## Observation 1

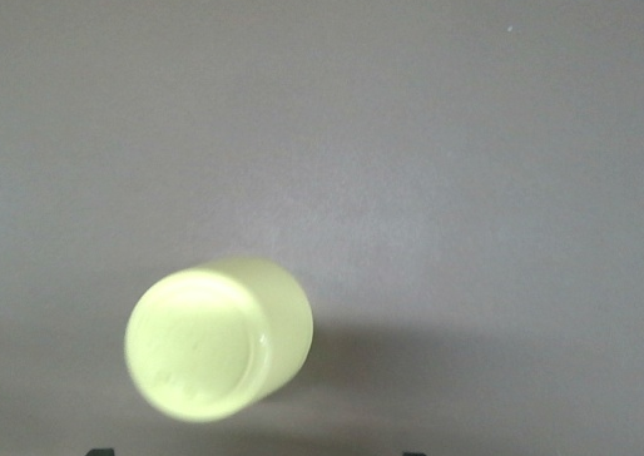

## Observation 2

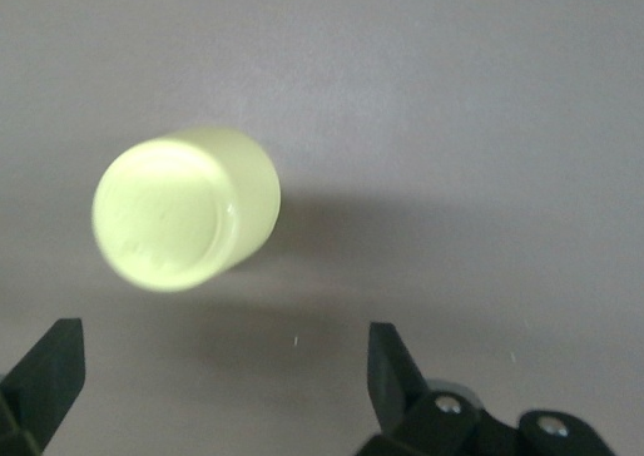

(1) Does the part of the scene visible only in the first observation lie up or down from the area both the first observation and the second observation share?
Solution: up
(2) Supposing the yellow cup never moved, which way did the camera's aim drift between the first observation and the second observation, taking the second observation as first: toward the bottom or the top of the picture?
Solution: the top
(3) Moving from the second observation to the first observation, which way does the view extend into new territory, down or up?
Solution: up
